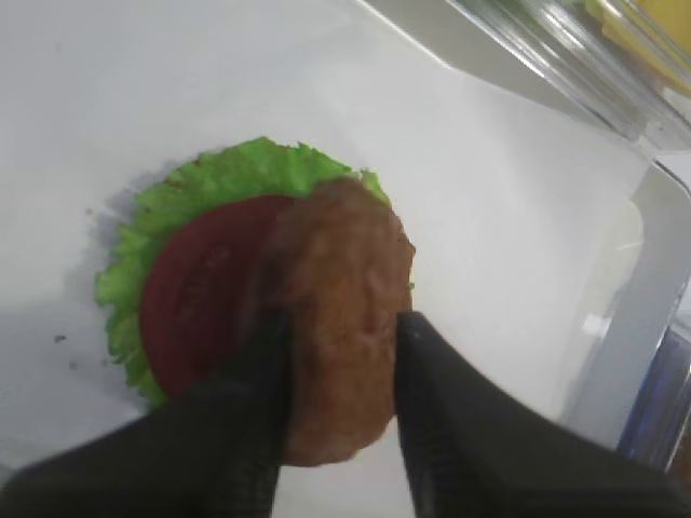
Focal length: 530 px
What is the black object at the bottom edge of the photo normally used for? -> It is a gripper, used for grasping and moving things.
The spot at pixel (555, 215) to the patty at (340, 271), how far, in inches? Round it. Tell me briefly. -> roughly 7 inches
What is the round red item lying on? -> It is lying on a green leaf of lettuce.
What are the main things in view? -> Green lettuce, a dark red disc, a brown piece of food, black gripper jaws and clear containers.
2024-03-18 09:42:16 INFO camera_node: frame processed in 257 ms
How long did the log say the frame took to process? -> The frame took 257 ms to process.
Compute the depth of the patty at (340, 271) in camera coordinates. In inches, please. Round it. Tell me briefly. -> Looks like 5 inches.
